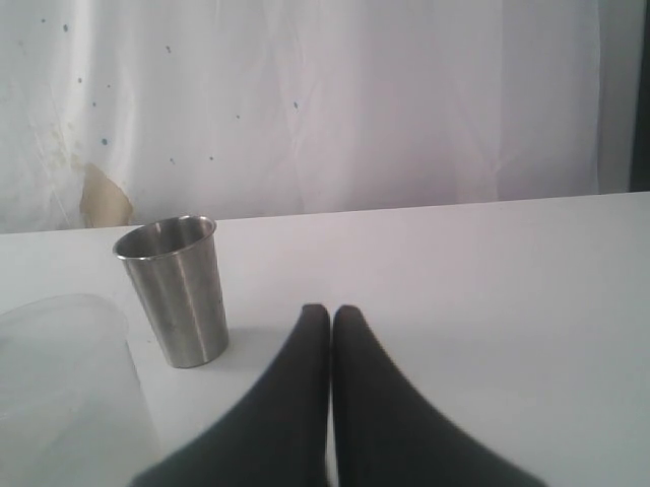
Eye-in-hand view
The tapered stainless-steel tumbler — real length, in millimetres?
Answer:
128 millimetres
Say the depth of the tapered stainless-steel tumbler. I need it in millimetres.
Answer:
364 millimetres
